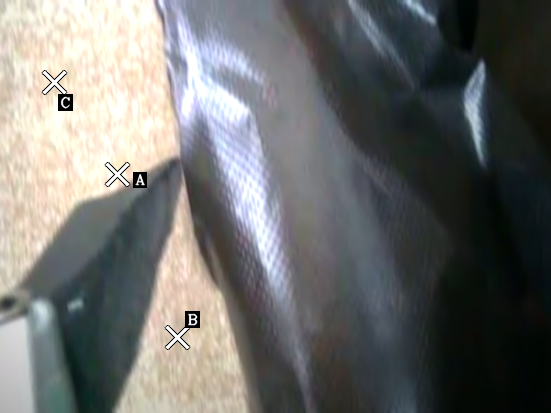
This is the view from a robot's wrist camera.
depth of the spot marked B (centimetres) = 33.9
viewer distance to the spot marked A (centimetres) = 35.9
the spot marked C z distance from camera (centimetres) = 35.8
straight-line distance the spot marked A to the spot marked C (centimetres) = 7.3
